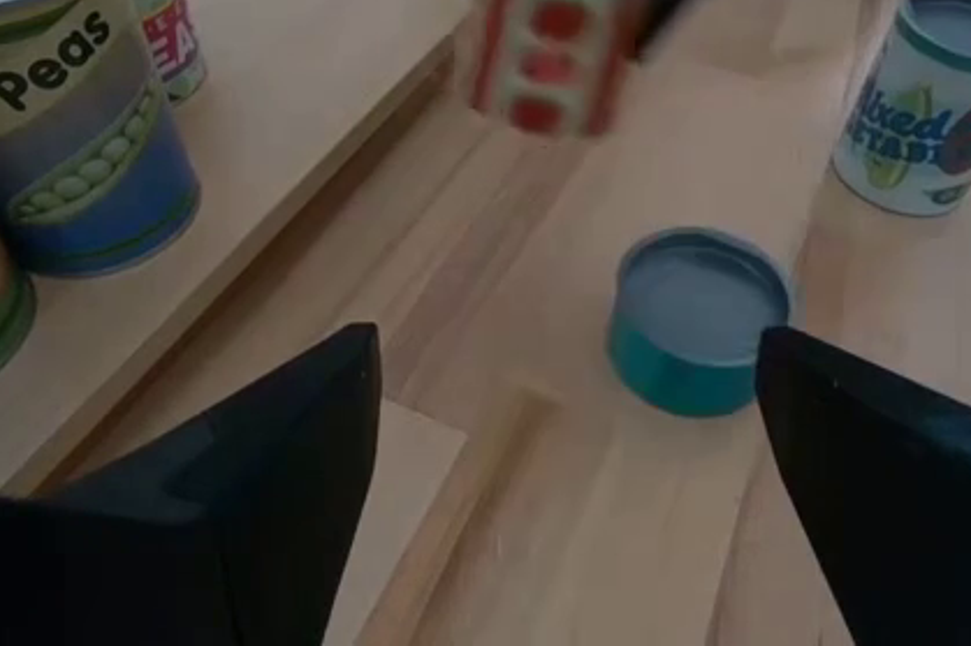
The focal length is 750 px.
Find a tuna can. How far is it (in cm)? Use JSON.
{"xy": [696, 316], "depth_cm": 28.2}
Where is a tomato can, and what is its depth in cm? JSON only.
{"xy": [555, 26], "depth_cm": 24.3}
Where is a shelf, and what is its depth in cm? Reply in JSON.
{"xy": [300, 68], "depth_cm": 34.8}
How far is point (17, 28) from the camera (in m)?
0.202
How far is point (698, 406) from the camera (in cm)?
27.6
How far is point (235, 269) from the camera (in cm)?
27.8
